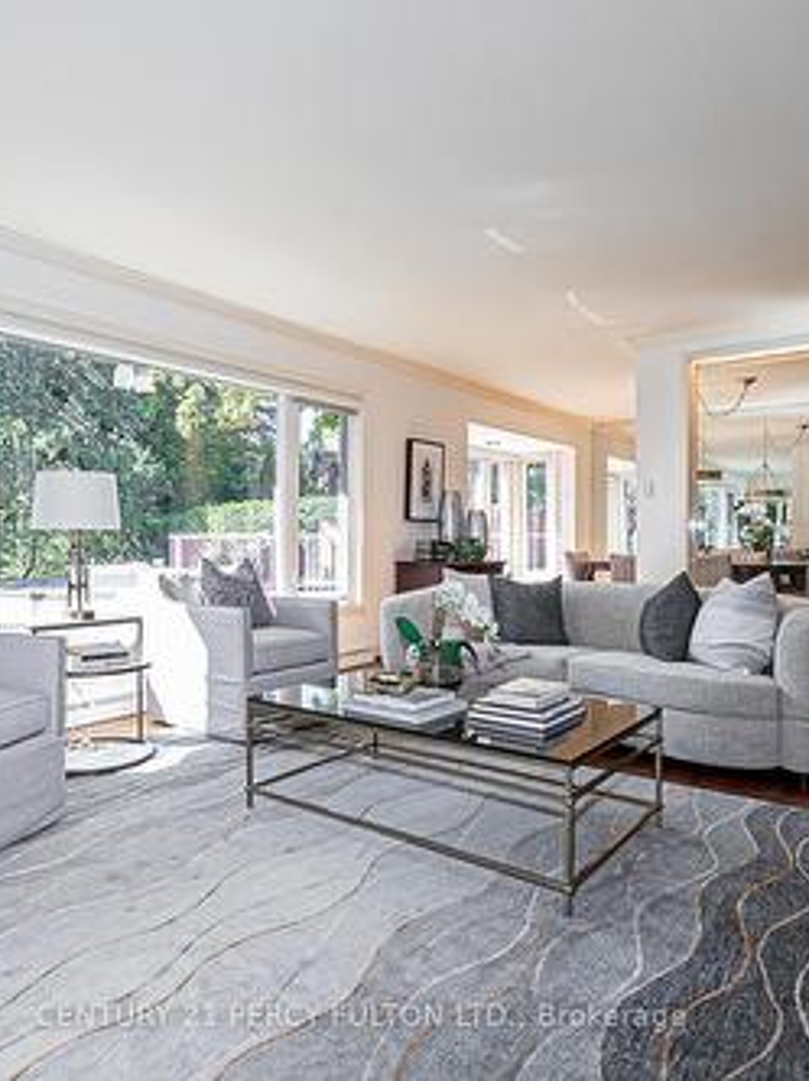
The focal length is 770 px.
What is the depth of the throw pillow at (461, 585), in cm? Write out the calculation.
Edge pixels: (438, 585), (491, 597)
Physical size ~ 31.8 cm
Size in pixels = sqrt((491 - 438)**2 + (597 - 585)**2) = 54 px
Distance from the camera = focal length * physical size / size in pixels = 770 * 31.8 / 54 = 453.4 cm
